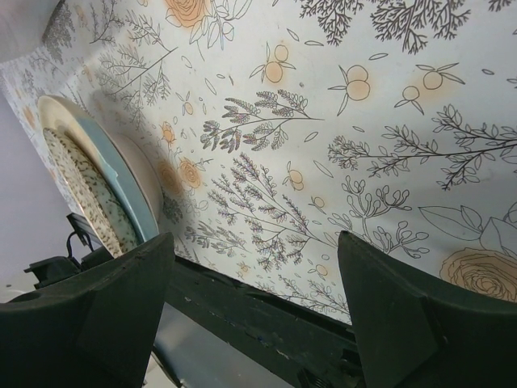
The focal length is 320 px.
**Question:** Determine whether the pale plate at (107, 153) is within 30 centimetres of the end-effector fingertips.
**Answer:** Yes.

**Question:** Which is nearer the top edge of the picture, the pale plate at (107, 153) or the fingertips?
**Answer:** The pale plate at (107, 153).

